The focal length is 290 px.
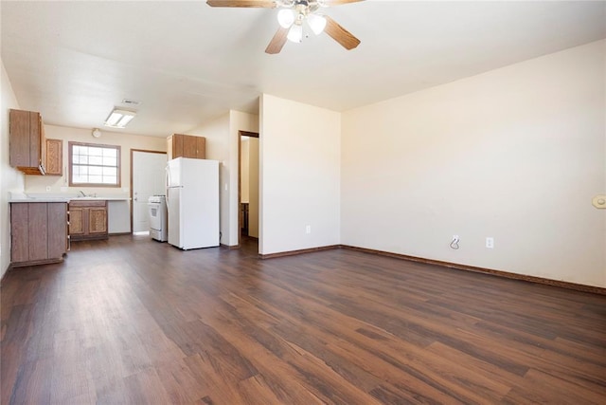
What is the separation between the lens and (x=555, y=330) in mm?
2066

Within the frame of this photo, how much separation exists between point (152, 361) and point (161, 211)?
481cm

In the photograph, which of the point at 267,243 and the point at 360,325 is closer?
the point at 360,325

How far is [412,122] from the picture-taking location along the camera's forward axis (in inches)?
169

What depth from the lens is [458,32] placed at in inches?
106

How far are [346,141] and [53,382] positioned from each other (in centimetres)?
478

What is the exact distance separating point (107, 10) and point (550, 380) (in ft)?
12.6

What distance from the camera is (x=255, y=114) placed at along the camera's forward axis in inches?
217

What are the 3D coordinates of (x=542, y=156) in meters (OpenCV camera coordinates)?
(2.58, -0.50, 3.17)

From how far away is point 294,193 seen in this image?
15.7 ft

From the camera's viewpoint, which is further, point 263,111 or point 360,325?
point 263,111

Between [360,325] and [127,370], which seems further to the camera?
[360,325]

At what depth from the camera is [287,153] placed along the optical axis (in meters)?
4.71

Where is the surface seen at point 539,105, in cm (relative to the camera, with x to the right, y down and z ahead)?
(256, -105, 319)

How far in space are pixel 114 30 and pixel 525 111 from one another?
14.0ft

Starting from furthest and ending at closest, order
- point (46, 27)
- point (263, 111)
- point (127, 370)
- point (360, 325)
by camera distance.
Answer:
point (263, 111)
point (46, 27)
point (360, 325)
point (127, 370)

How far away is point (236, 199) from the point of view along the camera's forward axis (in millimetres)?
5285

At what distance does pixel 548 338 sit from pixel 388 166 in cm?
306

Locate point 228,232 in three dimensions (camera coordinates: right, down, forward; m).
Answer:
(-1.33, 0.54, 5.27)

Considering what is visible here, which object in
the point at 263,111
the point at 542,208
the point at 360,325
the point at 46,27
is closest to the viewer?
the point at 360,325

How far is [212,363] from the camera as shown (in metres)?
1.64

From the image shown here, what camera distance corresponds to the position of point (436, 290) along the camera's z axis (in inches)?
116

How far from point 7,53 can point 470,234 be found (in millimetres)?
5591
